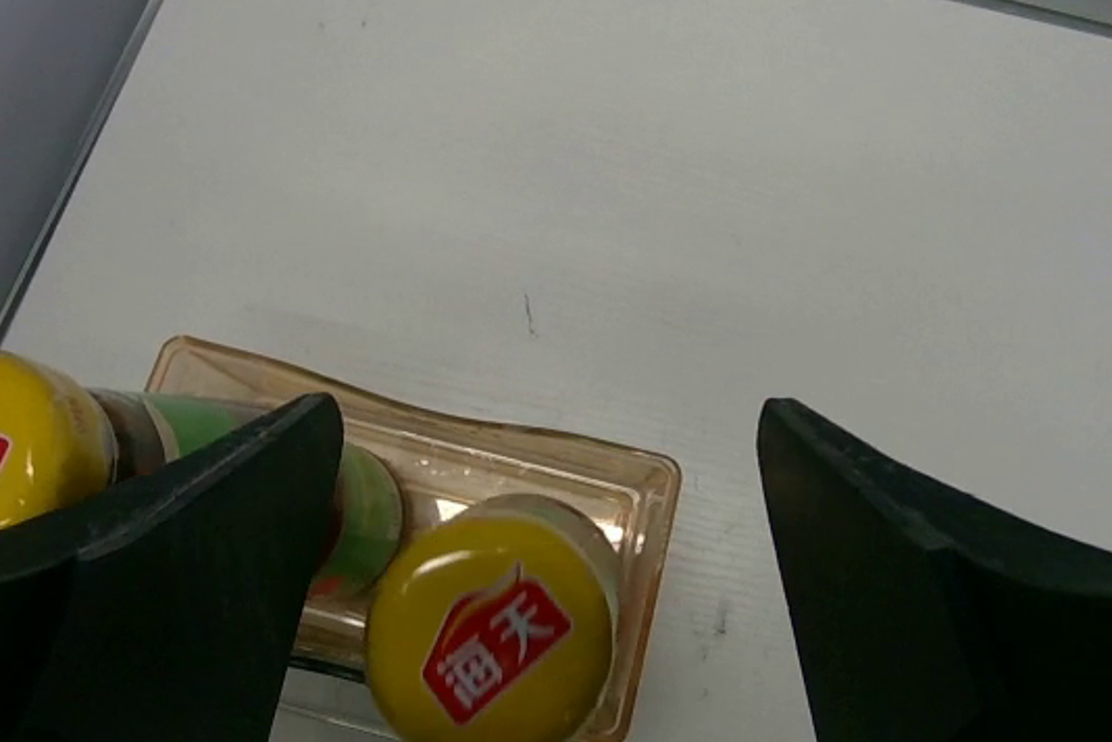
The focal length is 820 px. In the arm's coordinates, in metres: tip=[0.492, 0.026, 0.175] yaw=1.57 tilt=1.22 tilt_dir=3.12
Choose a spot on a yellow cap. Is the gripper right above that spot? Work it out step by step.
Yellow cap: pixel (15, 438)
Where the gripper would land: (545, 488)
Offset right in the image ≈ -0.072 m
Offset up in the image ≈ -0.013 m, after correcting for the viewing angle (in raw pixels, the point is above the landing spot)
Image right, in the arm's axes = (cos(yaw), sin(yaw)) = (cos(1.57), sin(1.57)) = (0.001, 1.000)
Image up, in the arm's axes = (-sin(yaw), cos(yaw)) = (-1.000, 0.001)
Move = offset right × image right + offset up × image up = -0.072 × (0.001, 1.000) + (-0.013) × (-1.000, 0.001) = (0.013, -0.072) m
Target = tip + move = (0.492, 0.026) + (0.013, -0.072) = (0.505, -0.046) m
Length of the move = √(0.013² + (-0.072)²) = 0.073 m
Lined up (within 0.02 m)? 0.073 ≥ 0.02, so no
